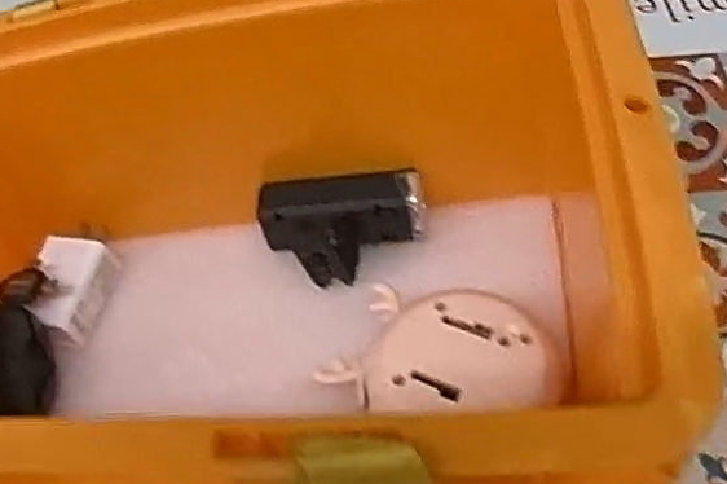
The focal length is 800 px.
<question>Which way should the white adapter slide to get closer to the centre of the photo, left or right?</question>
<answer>right</answer>
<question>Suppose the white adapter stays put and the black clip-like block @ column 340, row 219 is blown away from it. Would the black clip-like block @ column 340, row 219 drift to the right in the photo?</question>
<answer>yes</answer>
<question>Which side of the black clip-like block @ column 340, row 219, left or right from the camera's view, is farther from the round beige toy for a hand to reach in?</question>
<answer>left</answer>
